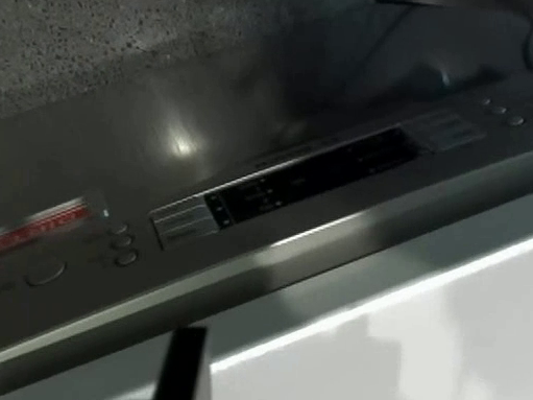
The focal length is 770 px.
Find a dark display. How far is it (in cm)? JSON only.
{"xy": [376, 154], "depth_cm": 41.4}
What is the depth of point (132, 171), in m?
0.57
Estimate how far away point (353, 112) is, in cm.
55.1
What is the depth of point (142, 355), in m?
0.34
